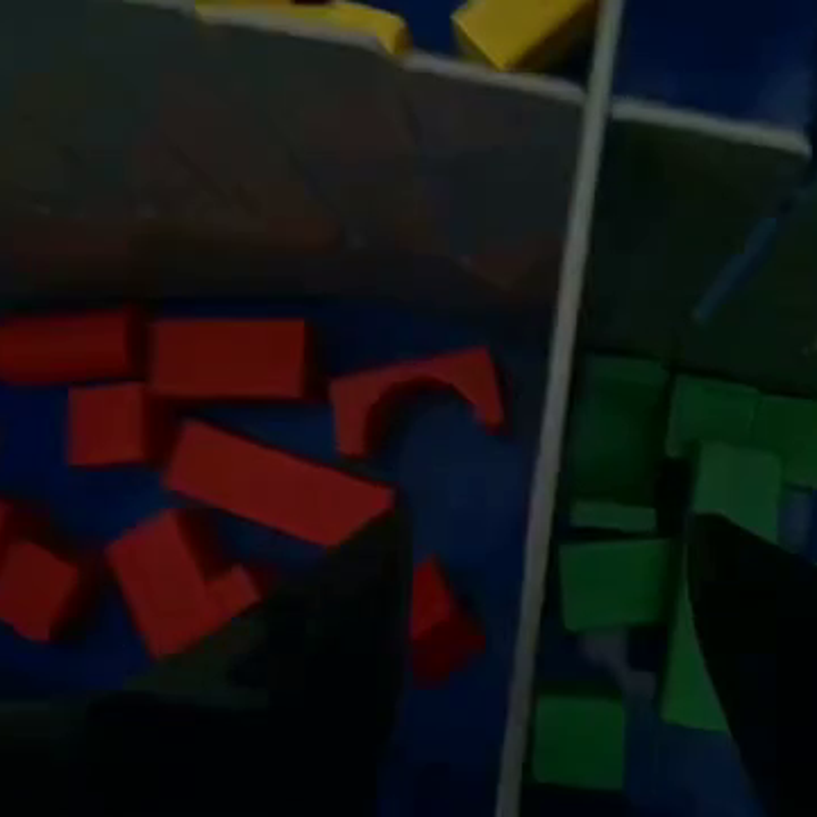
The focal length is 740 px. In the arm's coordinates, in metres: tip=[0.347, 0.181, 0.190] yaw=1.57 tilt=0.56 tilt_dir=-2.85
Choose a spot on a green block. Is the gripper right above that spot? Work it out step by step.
Green block: at (613, 570)
Going straight down, the gripper lands at: (599, 550)
Gap right in the picture ≈ 0.004 m
Gap up in the picture ≈ -0.007 m
Picture right, in the arm's axes = (cos(yaw), sin(yaw)) = (cos(1.57), sin(1.57)) = (0.001, 1.000)
Picture up, in the arm's axes = (-sin(yaw), cos(yaw)) = (-1.000, 0.001)
Move = gap right × picture right + gap up × picture up = 0.004 × (0.001, 1.000) + (-0.007) × (-1.000, 0.001) = (0.007, 0.004) m
Goal = tip + move = (0.347, 0.181) + (0.007, 0.004) = (0.354, 0.185) m
Distance to move = √(0.007² + 0.004²) = 0.008 m
Lined up (within 0.02 m)? 0.008 < 0.02, so yes
